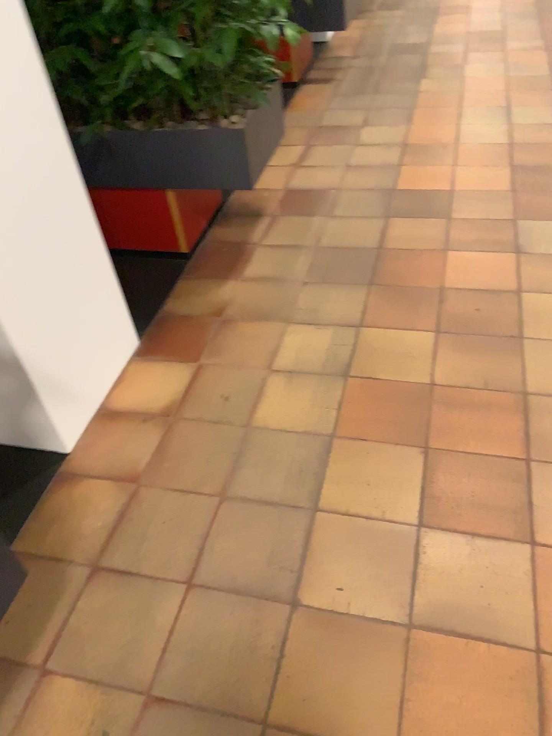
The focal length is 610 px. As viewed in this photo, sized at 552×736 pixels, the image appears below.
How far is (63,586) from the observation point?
1451 mm

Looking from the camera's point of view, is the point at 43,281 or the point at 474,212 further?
the point at 474,212

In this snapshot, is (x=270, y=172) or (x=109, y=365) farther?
(x=270, y=172)

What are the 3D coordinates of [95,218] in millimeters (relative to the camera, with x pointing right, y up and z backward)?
(-695, 548, -2367)

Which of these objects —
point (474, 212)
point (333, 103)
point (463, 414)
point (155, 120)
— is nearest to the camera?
point (463, 414)

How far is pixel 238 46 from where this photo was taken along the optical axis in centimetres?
213

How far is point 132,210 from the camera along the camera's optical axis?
8.03 ft

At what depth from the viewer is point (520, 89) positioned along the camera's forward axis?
3.55 meters

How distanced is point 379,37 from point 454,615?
4.53 m

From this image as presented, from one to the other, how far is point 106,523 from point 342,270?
1282 mm

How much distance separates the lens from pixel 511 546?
140 cm

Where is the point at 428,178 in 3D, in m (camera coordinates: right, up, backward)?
(0.71, 0.84, -2.83)

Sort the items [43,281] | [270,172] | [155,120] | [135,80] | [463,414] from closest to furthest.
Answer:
[43,281]
[463,414]
[135,80]
[155,120]
[270,172]

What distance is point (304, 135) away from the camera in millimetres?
3383

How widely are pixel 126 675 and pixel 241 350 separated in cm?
105

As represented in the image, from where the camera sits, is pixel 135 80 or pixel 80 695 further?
pixel 135 80

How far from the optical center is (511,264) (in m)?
2.25

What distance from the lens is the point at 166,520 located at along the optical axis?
1564 millimetres

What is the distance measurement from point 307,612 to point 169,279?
4.84 ft

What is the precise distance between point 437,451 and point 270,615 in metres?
0.62

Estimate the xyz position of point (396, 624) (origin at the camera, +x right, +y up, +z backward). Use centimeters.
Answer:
(26, -56, -130)

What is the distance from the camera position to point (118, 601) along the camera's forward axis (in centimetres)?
141

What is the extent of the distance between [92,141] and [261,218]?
816mm
